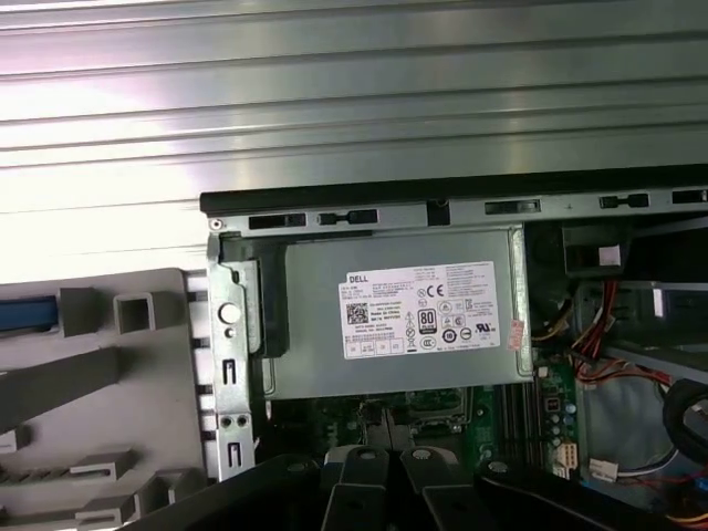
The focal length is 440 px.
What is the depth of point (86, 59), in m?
0.375
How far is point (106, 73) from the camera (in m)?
0.375
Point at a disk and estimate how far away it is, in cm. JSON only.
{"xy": [23, 313], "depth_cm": 29.9}
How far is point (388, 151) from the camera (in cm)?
37.6
